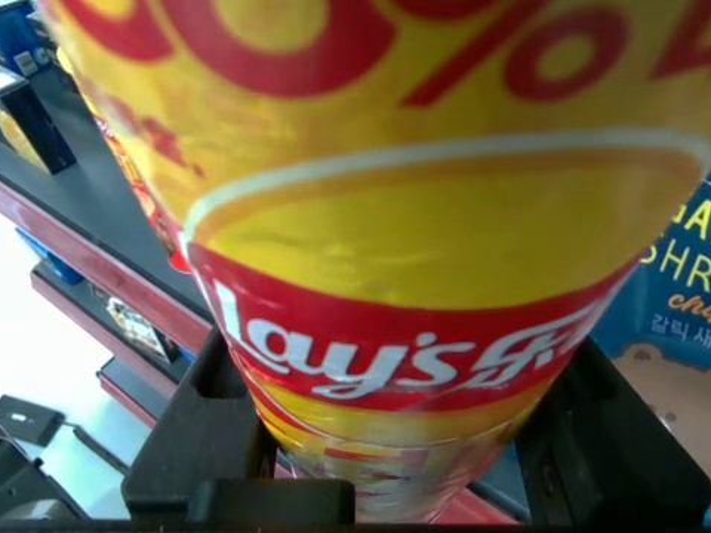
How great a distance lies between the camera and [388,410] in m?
0.067

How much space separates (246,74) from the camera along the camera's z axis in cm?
3.6

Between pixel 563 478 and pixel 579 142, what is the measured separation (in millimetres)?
64

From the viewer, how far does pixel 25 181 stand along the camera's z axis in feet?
1.749

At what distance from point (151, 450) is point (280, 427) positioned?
0.021 m

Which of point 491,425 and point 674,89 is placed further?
point 491,425

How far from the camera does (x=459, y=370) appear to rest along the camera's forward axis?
2.38 inches

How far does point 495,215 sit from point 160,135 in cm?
3.1

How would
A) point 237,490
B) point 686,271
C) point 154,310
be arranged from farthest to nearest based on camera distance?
point 154,310, point 686,271, point 237,490

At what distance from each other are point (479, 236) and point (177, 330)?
0.441 meters

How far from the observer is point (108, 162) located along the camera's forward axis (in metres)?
0.554

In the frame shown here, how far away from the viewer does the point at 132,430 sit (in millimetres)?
1346

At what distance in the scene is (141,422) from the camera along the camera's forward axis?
4.415 ft

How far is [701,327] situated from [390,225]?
0.223 metres

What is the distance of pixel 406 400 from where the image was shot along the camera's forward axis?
6.5 cm

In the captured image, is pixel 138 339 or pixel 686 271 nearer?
pixel 686 271

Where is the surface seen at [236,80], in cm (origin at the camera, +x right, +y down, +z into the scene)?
(-0.9, -1.4, 3.7)

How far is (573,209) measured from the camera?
44 millimetres

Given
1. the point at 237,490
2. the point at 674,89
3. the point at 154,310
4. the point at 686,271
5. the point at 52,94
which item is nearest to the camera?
the point at 674,89

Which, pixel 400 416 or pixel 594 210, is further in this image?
pixel 400 416

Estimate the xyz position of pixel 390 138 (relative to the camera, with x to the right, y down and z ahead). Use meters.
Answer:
(0.003, -0.010, 0.038)

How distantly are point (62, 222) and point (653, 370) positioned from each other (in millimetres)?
521

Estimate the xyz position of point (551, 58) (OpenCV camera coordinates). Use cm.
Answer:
(1.4, -1.5, 3.5)
